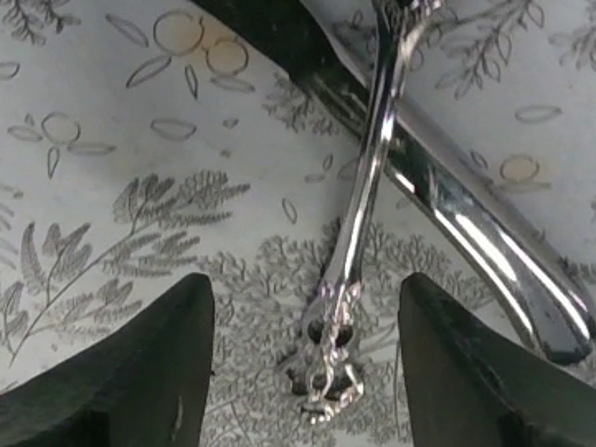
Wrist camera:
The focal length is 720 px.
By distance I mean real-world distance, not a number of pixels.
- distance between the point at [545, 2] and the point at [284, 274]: 8.9 cm
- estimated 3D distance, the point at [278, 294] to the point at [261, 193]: 3.5 cm
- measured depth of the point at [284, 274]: 17.6 cm
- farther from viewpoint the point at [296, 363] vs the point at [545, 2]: the point at [296, 363]
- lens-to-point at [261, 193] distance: 15.7 cm
